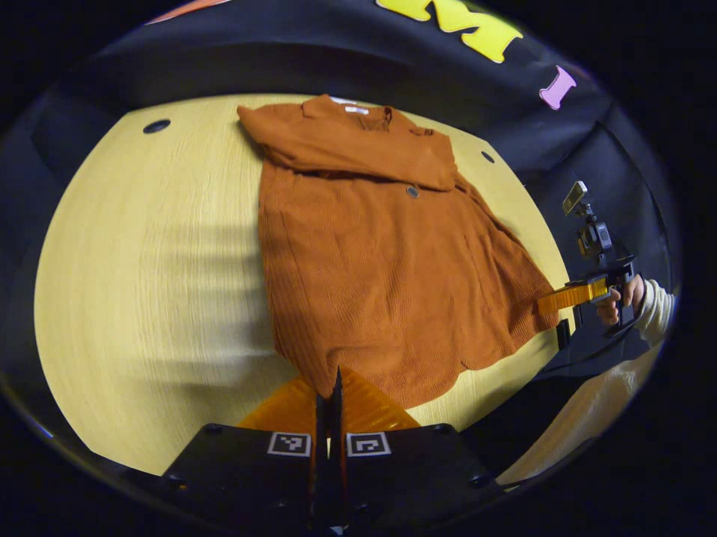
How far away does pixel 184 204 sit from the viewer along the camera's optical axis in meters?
0.223

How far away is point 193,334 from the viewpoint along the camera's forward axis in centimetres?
17.5

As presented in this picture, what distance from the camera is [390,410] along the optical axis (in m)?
0.091

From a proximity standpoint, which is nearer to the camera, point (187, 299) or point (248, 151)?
point (187, 299)

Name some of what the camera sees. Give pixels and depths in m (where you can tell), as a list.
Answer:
- folded sleeve (350, 149)
- round yellow wooden table (155, 283): 0.179 m
- orange corduroy shirt (380, 261): 0.265 m

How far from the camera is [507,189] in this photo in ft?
1.710

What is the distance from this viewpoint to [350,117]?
1.275 ft

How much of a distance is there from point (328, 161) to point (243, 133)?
0.165 meters

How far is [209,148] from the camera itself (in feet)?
0.867

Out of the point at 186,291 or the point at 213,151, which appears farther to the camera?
the point at 213,151

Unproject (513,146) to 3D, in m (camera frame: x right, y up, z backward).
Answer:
(0.572, 0.493, -0.616)

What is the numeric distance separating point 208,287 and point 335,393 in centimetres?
17.2

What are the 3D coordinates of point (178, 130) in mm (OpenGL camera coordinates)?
(-297, 275, -254)

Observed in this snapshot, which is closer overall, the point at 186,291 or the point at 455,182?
the point at 186,291

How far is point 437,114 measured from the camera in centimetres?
51.5

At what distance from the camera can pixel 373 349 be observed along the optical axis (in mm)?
208

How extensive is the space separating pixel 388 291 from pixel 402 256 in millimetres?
55

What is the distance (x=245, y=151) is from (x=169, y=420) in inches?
15.57
